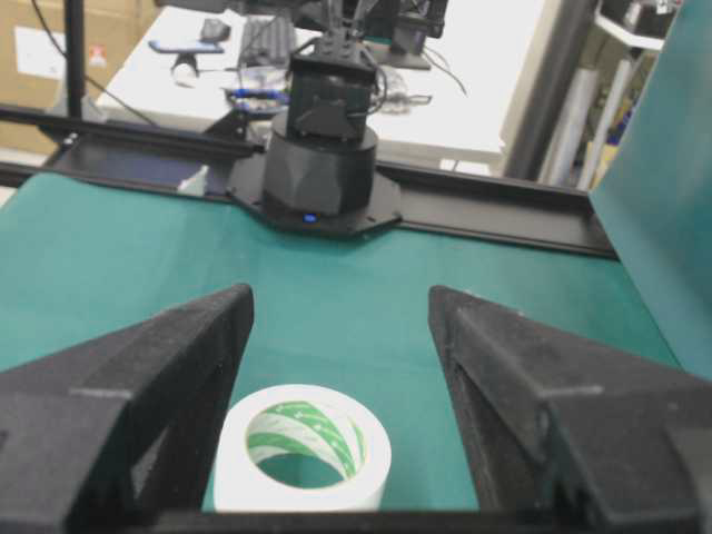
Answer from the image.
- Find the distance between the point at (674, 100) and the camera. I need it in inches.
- The point at (674, 100) sits about 35.3 in away.
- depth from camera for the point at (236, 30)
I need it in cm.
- Looks like 182.4 cm.
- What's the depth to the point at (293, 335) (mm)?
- Somewhere near 706 mm.
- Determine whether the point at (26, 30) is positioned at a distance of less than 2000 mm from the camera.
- No.
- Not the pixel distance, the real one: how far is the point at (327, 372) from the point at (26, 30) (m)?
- roughly 3.140 m
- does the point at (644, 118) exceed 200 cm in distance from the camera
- No.
